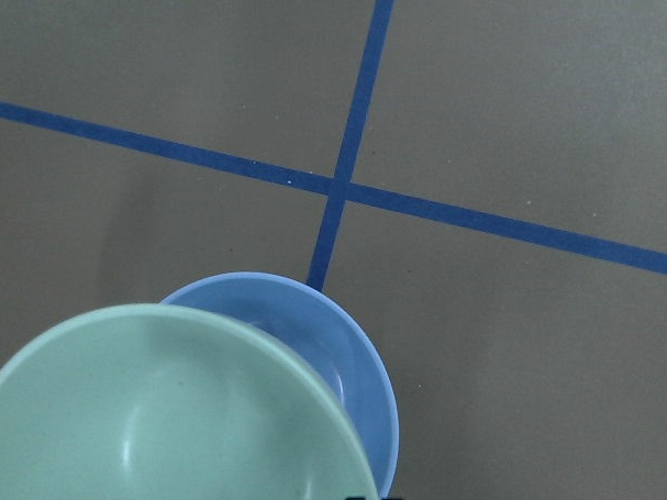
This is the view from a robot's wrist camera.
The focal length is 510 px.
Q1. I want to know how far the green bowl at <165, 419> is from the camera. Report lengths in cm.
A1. 19.7 cm

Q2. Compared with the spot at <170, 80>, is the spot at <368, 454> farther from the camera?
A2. no

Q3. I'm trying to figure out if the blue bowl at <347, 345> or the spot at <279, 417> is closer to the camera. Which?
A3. the spot at <279, 417>

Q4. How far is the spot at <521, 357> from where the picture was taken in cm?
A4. 26.1 cm

